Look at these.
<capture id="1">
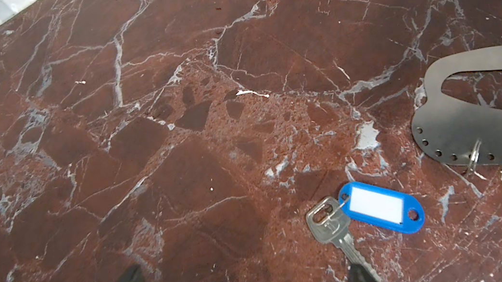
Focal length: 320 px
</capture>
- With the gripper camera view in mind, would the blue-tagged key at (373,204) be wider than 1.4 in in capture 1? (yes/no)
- No.
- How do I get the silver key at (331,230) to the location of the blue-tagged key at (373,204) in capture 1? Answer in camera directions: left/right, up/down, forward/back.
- Right by 1.0 in, up by 0.6 in, forward by 0.0 in.
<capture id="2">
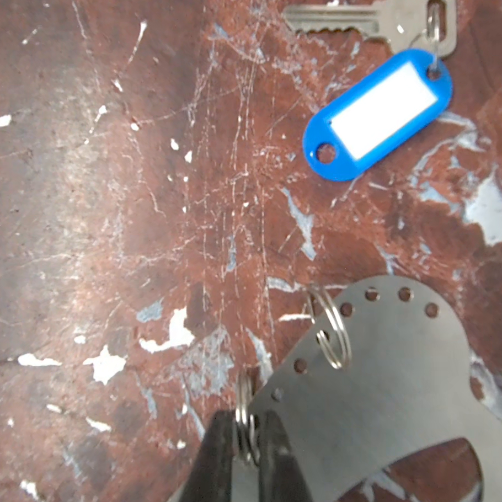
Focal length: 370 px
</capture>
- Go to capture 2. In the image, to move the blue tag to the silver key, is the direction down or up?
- Up.
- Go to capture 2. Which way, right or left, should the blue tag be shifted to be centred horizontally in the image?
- Left.
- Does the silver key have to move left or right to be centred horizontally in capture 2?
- Left.
